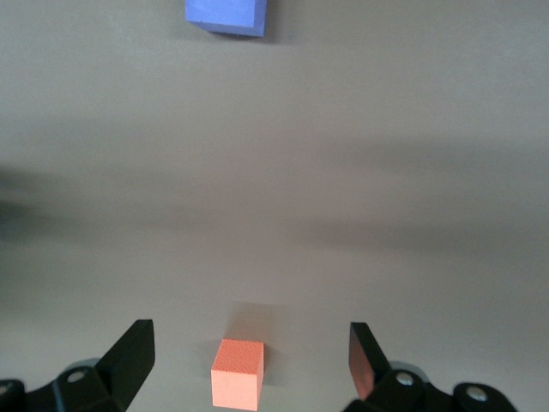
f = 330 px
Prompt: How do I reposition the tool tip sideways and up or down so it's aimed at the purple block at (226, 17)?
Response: left: 30 millimeters, up: 204 millimeters

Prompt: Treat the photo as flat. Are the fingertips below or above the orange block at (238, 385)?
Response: above

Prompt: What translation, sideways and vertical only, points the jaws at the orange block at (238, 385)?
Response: left: 36 millimeters, down: 200 millimeters

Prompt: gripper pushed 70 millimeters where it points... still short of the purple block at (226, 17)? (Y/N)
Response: Y

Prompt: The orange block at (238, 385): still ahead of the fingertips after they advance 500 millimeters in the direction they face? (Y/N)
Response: N

